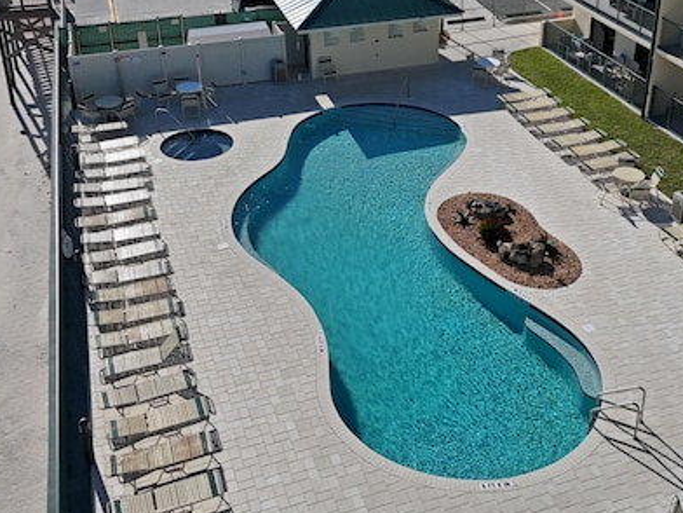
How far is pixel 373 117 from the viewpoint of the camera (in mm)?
31705

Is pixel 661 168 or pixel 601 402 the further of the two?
pixel 661 168

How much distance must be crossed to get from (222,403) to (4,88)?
2111 centimetres

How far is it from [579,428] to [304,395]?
19.3ft

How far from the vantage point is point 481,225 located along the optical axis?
2451cm

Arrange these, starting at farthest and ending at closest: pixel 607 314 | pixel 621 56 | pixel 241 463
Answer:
1. pixel 621 56
2. pixel 607 314
3. pixel 241 463

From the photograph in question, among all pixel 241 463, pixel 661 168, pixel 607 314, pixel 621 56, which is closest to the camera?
pixel 241 463

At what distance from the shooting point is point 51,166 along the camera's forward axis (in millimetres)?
27992

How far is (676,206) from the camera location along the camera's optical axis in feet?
80.8

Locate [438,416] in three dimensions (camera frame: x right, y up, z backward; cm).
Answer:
(208, -342, -1922)

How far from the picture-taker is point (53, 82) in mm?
31752

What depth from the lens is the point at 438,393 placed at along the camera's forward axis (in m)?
19.8

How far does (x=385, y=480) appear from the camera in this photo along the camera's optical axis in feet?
56.5

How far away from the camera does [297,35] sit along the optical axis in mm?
34156

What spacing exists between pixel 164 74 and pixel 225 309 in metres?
13.8

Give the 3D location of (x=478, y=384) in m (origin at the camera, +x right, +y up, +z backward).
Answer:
(3.06, -2.86, -19.96)

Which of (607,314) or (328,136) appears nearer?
(607,314)

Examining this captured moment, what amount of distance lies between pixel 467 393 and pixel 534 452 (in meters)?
2.15

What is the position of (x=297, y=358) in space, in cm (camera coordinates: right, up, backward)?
(-99, -229, -2036)

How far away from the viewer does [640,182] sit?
25.7m

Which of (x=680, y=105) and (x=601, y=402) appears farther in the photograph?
(x=680, y=105)

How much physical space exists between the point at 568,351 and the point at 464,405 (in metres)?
3.01

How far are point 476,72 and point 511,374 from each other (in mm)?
16352
